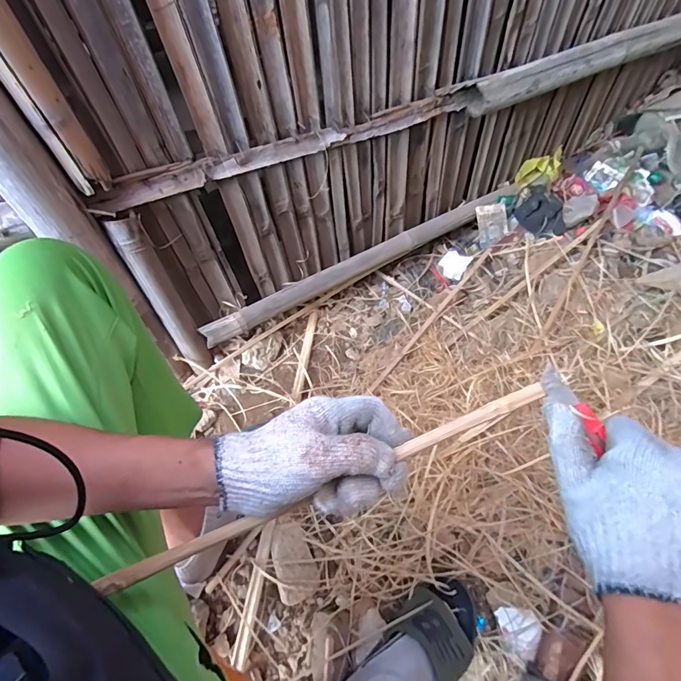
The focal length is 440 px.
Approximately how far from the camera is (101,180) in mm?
601

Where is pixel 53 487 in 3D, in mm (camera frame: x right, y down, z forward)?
(-240, 123, 366)

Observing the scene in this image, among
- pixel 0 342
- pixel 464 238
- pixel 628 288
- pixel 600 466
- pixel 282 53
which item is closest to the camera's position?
pixel 600 466

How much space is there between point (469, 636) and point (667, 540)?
49.0 cm

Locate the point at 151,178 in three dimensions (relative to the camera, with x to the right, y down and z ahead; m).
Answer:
(-0.284, -0.243, 0.659)

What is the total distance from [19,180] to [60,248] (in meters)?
0.13

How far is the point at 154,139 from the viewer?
2.081 ft

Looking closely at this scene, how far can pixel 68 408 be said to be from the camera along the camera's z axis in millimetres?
465

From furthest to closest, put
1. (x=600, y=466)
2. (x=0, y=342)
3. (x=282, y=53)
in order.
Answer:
(x=282, y=53) → (x=0, y=342) → (x=600, y=466)

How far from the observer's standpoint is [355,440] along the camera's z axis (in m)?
0.34

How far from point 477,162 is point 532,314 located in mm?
362

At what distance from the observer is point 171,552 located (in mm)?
370

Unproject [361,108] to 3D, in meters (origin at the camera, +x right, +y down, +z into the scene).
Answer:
(0.035, -0.392, 0.740)

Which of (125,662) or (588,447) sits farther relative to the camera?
(588,447)

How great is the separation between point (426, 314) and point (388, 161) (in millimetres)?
330

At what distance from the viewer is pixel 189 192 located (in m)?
0.71

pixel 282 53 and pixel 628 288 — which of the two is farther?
pixel 628 288

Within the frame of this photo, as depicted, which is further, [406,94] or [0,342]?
[406,94]

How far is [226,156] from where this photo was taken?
2.265 ft

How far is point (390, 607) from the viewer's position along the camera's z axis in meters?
0.70

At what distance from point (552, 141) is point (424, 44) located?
50.7 cm

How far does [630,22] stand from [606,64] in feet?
0.39

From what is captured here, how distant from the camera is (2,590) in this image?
0.23m
